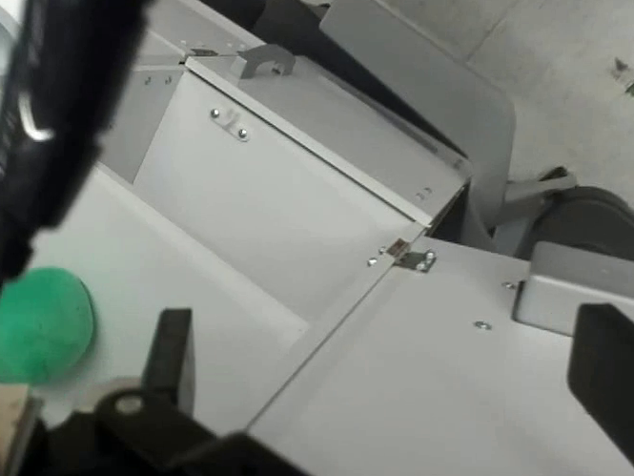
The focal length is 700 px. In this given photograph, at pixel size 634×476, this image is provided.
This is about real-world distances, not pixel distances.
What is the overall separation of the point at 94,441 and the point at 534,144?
4.285ft

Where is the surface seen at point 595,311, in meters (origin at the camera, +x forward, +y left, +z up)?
(0.158, -0.060, -0.016)

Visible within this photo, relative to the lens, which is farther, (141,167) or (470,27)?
(470,27)

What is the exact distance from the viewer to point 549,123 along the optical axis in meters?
1.308

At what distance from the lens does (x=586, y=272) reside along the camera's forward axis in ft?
1.389

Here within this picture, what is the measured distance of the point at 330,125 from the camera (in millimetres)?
636

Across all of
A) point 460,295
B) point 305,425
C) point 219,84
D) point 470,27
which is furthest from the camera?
point 470,27

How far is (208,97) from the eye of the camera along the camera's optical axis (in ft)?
1.974

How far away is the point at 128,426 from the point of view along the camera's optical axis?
0.106 m

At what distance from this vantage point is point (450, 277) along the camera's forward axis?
1.551ft

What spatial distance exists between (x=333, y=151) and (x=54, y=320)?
29.2 centimetres

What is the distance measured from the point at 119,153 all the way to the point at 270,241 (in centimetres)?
15.0

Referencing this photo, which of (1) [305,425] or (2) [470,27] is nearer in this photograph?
(1) [305,425]

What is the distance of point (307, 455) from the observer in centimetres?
27.9

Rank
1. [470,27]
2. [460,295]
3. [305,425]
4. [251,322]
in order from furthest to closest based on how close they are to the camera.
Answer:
1. [470,27]
2. [460,295]
3. [251,322]
4. [305,425]

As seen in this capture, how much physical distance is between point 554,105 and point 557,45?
0.338ft

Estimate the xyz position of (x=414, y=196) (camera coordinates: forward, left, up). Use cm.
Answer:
(58.2, -7.9, 3.4)

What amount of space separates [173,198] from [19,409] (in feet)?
1.760

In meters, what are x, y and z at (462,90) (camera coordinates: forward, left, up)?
(0.691, -0.139, 0.142)

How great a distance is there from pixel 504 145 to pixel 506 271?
218 millimetres

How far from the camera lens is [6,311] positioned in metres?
0.352

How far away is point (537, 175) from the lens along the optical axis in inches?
52.54

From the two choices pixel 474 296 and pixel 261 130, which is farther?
pixel 261 130
